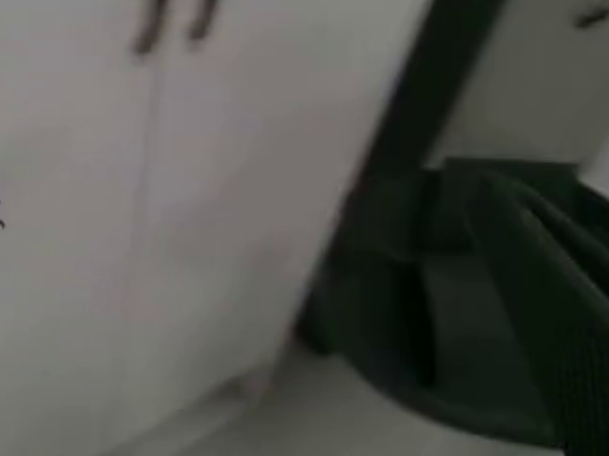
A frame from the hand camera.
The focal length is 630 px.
[request] Estimate how far from the lens pixel (28, 238) is. Give it in centimeters. Number only.
[reply] 27.4
[request] What's the z-distance of pixel (209, 308) from the camera (centimeters)? Number only.
[reply] 43.3
[request] Depth-wise, which is further back, pixel (227, 58) or pixel (51, 199)?
[reply] pixel (227, 58)
